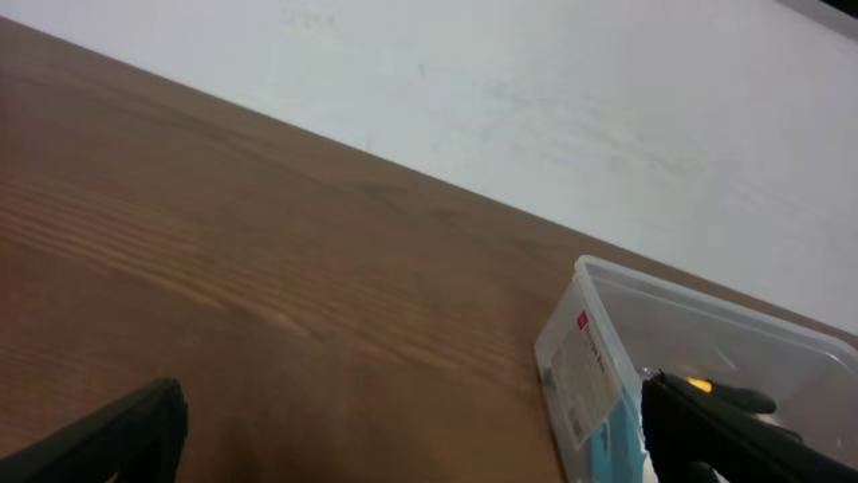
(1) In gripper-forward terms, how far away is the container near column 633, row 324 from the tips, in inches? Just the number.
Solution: 9.8
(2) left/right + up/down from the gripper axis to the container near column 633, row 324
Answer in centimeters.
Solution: 18.3 to the right, then 16.7 down
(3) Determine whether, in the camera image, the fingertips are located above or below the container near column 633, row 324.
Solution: below
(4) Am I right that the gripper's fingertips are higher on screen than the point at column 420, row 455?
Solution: yes
